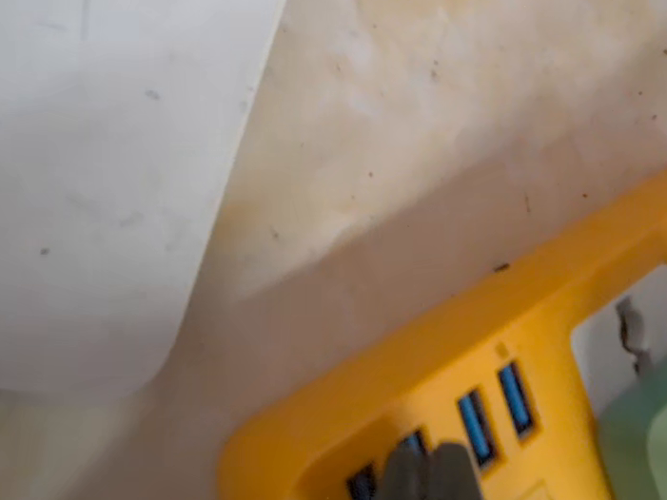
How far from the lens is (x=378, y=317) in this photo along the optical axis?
14.0 centimetres

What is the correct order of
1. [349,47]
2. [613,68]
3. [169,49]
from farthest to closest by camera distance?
1. [613,68]
2. [349,47]
3. [169,49]

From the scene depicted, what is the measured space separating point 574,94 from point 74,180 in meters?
0.126

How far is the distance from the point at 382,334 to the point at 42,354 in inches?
2.53

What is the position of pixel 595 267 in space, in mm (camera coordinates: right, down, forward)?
(53, 3, 127)

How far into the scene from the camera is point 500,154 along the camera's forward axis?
0.155m

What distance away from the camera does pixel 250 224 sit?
13.0cm

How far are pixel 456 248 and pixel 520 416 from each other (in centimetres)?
4.2

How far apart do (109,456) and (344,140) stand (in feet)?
0.223

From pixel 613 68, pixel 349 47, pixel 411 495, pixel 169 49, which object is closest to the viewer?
pixel 411 495

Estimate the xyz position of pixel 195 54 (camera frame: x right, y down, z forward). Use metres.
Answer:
(-0.023, -0.032, 0.111)

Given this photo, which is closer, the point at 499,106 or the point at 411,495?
the point at 411,495

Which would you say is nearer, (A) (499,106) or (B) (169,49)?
(B) (169,49)

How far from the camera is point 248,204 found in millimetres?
129

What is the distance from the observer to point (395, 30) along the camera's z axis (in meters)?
0.144

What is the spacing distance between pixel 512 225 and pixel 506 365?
0.048m

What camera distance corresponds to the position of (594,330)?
0.125m

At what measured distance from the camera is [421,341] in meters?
0.128

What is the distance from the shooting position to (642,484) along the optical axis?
0.375 ft

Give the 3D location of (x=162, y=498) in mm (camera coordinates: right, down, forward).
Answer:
(-28, 38, 123)

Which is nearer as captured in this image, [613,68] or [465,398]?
[465,398]

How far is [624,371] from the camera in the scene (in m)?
0.127
